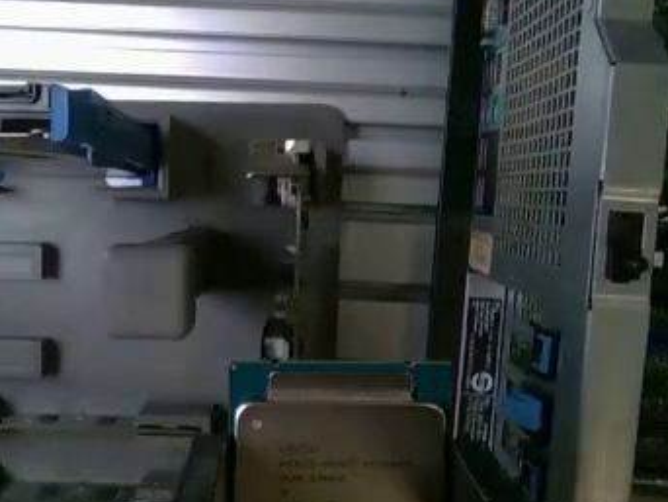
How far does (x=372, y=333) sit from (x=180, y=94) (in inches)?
6.01

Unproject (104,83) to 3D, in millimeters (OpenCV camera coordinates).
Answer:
(-114, -84, 375)

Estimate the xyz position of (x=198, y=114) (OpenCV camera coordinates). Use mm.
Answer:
(-67, -67, 374)

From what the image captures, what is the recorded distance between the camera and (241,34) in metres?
0.376

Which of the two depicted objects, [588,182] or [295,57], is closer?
[588,182]

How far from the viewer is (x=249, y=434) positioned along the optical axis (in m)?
0.139

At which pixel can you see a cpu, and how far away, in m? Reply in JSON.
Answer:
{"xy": [338, 491], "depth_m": 0.139}

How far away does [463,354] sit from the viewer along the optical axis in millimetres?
372

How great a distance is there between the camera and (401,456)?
14.0cm

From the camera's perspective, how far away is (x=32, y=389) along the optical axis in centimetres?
37.5

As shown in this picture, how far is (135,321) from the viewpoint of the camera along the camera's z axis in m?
0.237

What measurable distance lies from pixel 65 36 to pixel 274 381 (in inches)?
11.39

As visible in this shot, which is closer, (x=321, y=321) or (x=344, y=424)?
(x=344, y=424)

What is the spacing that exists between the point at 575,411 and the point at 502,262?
9.6cm

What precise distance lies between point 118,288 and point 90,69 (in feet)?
0.589

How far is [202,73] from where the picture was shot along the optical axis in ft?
1.236

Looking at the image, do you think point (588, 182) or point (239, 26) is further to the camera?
point (239, 26)

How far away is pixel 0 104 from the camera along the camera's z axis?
0.221m
